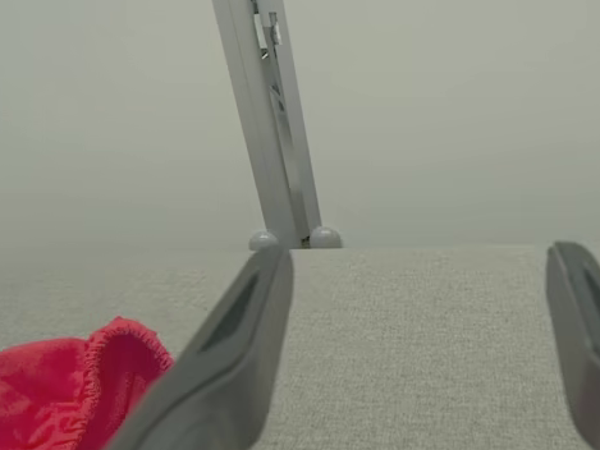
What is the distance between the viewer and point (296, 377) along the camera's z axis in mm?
330

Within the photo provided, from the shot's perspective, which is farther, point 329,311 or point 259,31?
point 259,31

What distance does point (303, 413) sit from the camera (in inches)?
12.01

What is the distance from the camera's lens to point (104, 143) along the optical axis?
0.80 meters

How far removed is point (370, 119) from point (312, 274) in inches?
12.16

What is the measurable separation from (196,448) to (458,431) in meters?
0.23

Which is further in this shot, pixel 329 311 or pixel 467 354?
pixel 329 311

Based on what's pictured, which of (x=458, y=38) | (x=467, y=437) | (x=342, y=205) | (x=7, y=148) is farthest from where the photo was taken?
(x=7, y=148)

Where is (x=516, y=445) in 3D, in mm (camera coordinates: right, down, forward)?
(91, 95, 260)

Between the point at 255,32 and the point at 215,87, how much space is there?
7.7 centimetres

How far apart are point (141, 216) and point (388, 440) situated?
616 mm

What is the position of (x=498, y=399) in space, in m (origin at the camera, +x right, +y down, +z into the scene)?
(0.092, 0.082, 0.288)

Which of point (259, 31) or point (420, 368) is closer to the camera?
point (420, 368)

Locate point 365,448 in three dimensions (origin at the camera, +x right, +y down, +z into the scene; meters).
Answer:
(0.028, 0.098, 0.278)

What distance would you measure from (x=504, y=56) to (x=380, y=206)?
0.23 m

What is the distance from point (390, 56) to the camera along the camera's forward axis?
0.66 m

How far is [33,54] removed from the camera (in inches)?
30.47

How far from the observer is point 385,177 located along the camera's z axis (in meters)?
0.73

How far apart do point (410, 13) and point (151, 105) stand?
12.48 inches

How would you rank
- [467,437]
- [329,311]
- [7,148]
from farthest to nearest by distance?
[7,148] → [329,311] → [467,437]

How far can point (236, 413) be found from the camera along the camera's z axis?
8.2 centimetres

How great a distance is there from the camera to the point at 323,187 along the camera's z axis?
2.486 ft

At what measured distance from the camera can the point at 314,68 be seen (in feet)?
2.28
